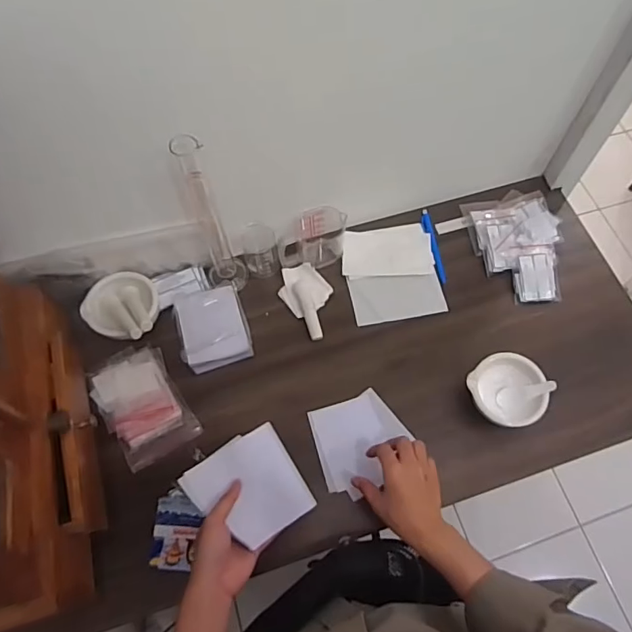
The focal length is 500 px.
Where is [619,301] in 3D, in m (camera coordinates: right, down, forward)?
(0.470, -0.022, 0.740)

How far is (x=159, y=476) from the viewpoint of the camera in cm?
65.8

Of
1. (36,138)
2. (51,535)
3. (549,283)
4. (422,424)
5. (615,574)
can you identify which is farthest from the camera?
(615,574)

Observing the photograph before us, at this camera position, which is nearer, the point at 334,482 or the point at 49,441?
the point at 49,441

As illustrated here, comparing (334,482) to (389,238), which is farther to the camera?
(389,238)

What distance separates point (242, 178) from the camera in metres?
0.734

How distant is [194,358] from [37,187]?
0.275 metres

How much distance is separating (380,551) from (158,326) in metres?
0.430

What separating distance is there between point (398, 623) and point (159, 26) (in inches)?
27.31

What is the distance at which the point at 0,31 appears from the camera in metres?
0.519

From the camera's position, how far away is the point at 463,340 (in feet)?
2.445

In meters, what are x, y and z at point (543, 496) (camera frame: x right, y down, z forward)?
(0.647, 0.513, 1.352)

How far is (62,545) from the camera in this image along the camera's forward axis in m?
0.536

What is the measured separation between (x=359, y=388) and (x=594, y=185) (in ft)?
5.333

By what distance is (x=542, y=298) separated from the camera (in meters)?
0.750

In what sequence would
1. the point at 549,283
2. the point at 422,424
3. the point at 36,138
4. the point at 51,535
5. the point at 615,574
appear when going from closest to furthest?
1. the point at 51,535
2. the point at 36,138
3. the point at 422,424
4. the point at 549,283
5. the point at 615,574

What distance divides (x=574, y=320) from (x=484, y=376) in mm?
179

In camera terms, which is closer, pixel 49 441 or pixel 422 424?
pixel 49 441

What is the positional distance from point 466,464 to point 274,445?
270 millimetres

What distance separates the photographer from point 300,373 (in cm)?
71.2

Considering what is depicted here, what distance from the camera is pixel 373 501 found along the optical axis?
22.22 inches

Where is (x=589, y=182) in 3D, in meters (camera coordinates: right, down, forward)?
(1.043, -0.506, 1.844)

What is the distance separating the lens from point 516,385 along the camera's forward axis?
67.9cm
